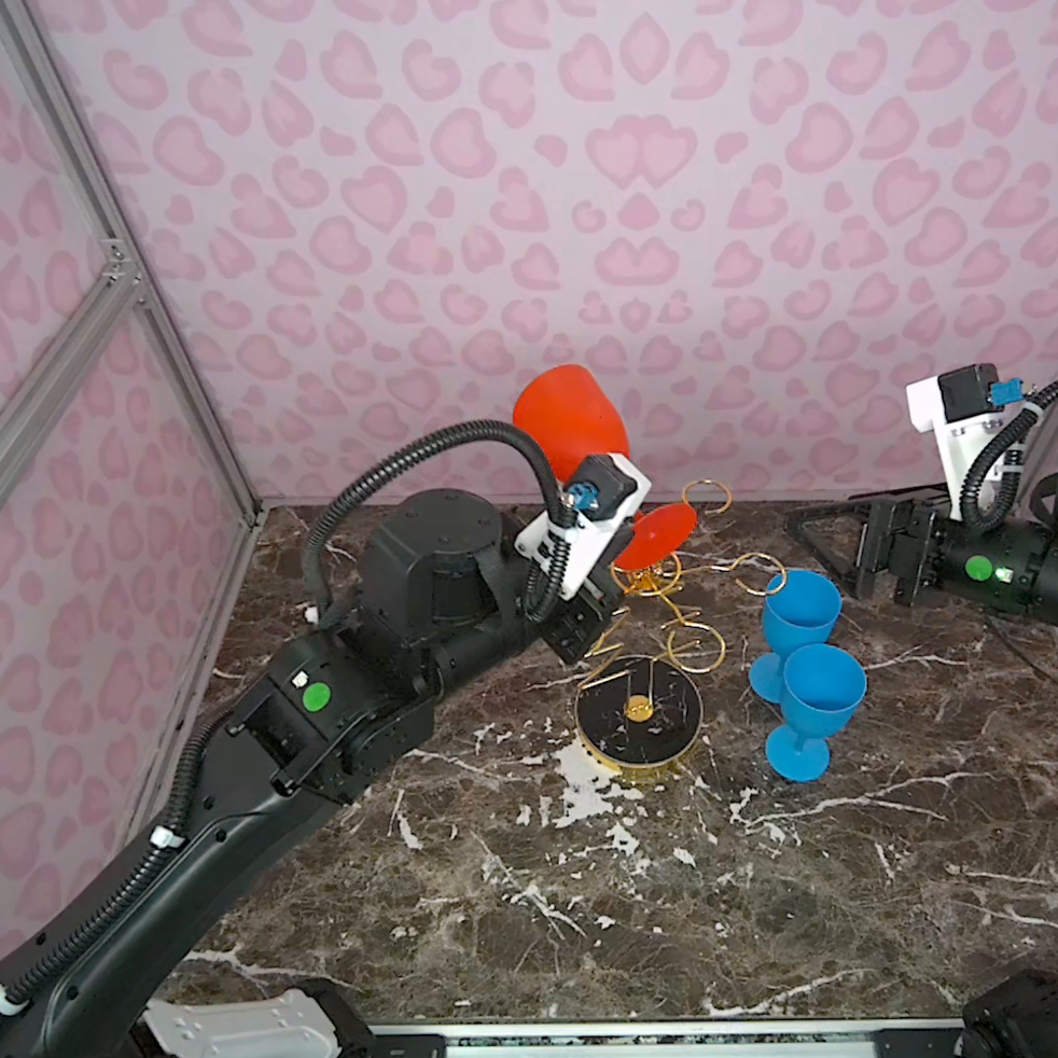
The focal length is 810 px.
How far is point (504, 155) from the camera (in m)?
0.890
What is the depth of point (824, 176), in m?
0.913
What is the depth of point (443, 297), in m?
1.021
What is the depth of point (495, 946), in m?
0.828
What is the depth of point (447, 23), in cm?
79.6
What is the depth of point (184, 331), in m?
1.037
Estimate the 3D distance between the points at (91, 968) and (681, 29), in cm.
89.8
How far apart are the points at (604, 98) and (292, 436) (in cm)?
63.5
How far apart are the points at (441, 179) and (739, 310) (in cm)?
39.4
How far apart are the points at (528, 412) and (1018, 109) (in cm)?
64.0
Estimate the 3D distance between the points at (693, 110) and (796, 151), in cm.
12.5
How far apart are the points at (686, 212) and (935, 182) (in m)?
0.282
